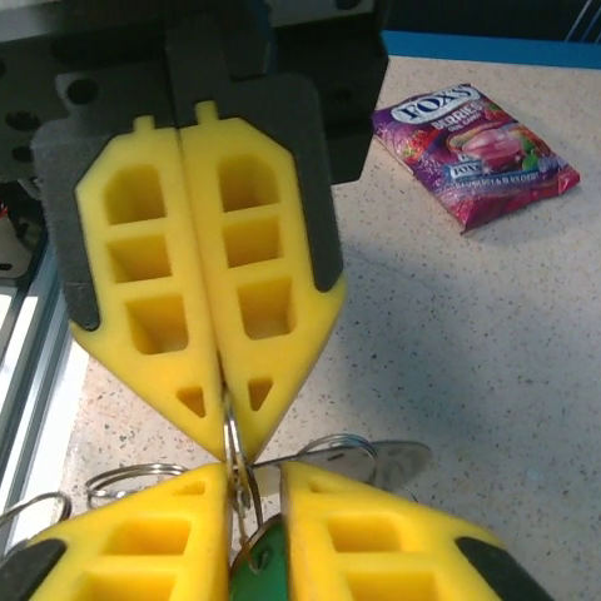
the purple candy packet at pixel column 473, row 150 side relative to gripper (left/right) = right
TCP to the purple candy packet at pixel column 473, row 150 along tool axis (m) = 0.360
